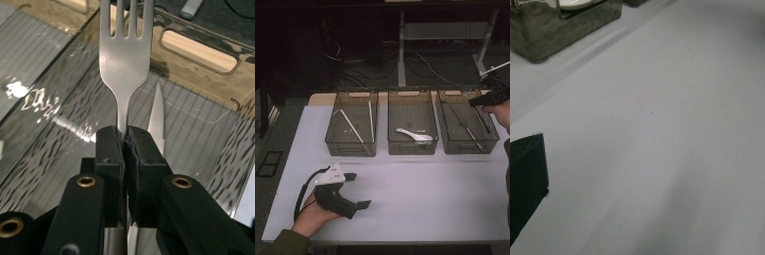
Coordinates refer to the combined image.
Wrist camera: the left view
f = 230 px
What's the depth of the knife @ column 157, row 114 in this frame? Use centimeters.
approx. 27cm
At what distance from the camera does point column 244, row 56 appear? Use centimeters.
approx. 23cm
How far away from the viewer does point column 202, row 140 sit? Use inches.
approx. 11in
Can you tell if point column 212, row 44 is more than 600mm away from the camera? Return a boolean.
false
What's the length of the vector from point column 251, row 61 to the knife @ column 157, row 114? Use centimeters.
approx. 10cm
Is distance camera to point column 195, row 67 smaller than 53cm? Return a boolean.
true
